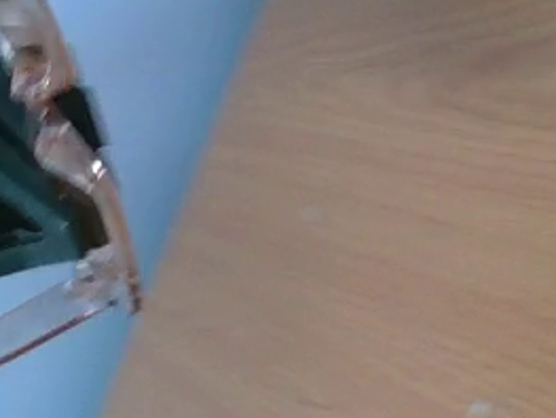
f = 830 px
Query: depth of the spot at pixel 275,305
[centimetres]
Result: It's roughly 49.9cm from the lens.
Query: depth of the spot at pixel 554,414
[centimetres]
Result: It's roughly 29.0cm from the lens.
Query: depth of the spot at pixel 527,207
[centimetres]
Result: It's roughly 34.3cm from the lens.
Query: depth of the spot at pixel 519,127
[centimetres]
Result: It's roughly 36.6cm from the lens.
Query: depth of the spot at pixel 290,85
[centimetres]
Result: It's roughly 60.1cm from the lens.
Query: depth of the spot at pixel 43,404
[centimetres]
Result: It's roughly 74.1cm from the lens.
